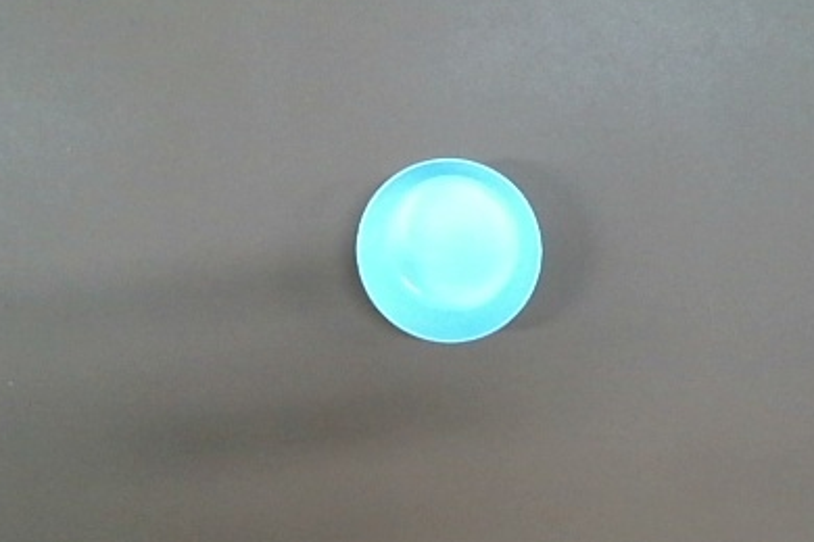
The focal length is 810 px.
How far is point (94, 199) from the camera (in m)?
0.568
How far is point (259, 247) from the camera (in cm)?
57.3
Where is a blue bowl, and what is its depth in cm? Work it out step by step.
Pixel: (449, 247)
Edges: (355, 251), (543, 251)
Apparent span = 543 - 355 = 188 px
Real span ≈ 12.8 cm
Depth = focal length × real span / apparent span = 810 × 12.8 / 188 = 55.1 cm
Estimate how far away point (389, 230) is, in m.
0.562
